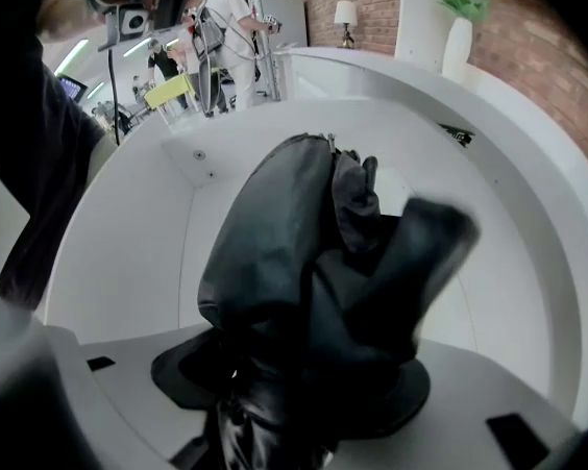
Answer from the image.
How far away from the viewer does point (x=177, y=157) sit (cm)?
15.1 cm

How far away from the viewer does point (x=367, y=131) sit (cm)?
15.5 cm

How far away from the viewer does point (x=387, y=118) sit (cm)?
14.1 cm

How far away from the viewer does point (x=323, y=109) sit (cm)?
13.8 cm

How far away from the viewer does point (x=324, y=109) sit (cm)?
13.8 cm

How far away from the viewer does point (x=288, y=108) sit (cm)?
13.5 cm

